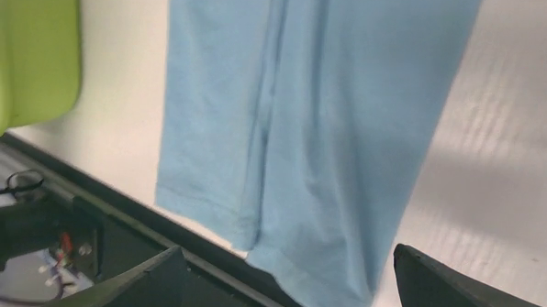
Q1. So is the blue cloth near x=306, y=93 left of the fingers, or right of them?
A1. Right.

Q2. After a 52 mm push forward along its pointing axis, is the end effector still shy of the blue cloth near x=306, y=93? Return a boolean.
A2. True

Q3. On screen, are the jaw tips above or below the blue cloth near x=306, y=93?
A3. Below.

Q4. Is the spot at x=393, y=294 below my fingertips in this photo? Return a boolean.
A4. True.

